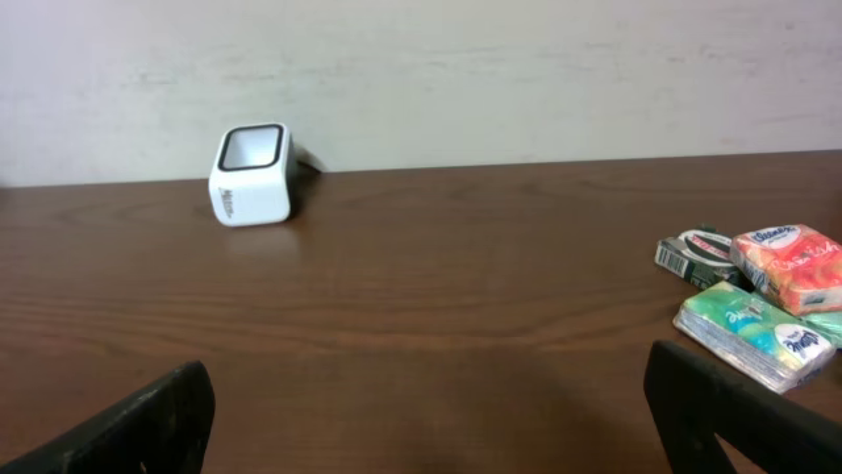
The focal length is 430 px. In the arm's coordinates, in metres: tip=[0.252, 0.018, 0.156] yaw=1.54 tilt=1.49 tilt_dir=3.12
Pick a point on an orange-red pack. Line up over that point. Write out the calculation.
Orange-red pack: pixel (784, 256)
Where the gripper would land: below the picture
Gap right in the picture ~ 0.258 m
Gap up in the picture ~ 0.198 m
Picture right, in the arm's axes = (cos(yaw), sin(yaw)) = (cos(1.54), sin(1.54)) = (0.031, 1.000)
Picture up, in the arm's axes = (-sin(yaw), cos(yaw)) = (-1.000, 0.031)
Move = gap right * picture right + gap up * picture up = 0.258 * (0.031, 1.000) + 0.198 * (-1.000, 0.031) = (-0.190, 0.264) m
Target = tip + move = (0.252, 0.018) + (-0.190, 0.264) = (0.062, 0.282) m
Length of the move = sqrt((-0.190)**2 + 0.264**2) = 0.325 m
Lined up already (within 0.02 m)? 0.325 >= 0.02, so no
